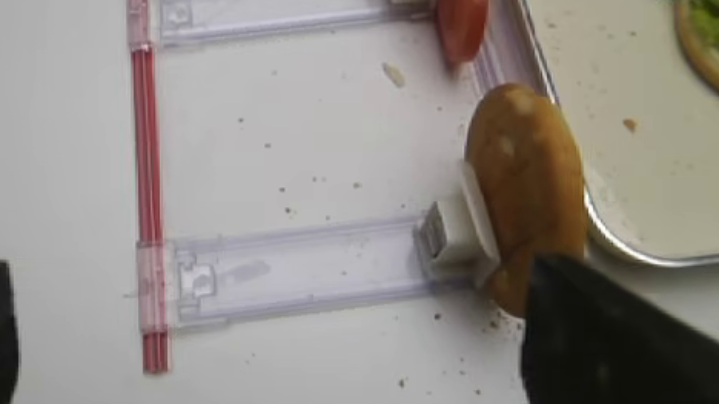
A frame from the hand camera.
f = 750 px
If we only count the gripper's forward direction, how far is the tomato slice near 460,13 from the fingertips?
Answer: 22.6 centimetres
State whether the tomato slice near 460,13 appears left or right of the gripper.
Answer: right
